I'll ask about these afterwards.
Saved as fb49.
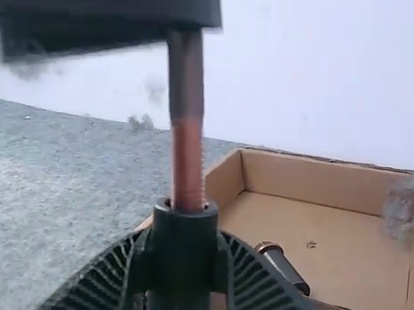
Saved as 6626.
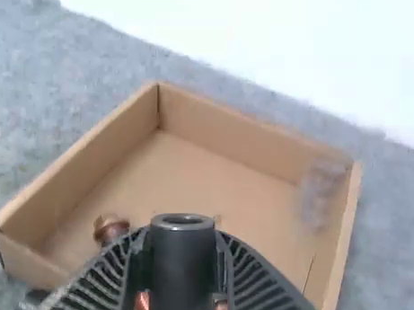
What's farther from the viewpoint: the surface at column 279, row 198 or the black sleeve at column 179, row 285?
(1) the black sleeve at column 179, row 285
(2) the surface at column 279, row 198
2
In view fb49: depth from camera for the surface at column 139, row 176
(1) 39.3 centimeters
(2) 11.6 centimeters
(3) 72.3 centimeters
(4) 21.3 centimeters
1
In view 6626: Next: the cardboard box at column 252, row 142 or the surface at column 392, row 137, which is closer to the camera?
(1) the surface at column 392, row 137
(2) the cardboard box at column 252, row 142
2
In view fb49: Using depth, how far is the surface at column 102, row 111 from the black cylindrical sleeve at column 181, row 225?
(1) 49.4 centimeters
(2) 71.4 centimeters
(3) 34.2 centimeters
1
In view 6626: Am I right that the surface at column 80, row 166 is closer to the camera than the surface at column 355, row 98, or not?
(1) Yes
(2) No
1
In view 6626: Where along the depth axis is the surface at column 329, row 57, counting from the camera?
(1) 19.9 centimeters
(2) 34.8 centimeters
2
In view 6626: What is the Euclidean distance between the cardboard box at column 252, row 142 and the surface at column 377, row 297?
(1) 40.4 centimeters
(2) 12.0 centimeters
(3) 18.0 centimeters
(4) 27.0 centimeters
2
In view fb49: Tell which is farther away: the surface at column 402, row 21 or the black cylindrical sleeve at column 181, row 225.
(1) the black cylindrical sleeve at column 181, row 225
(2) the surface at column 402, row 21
2
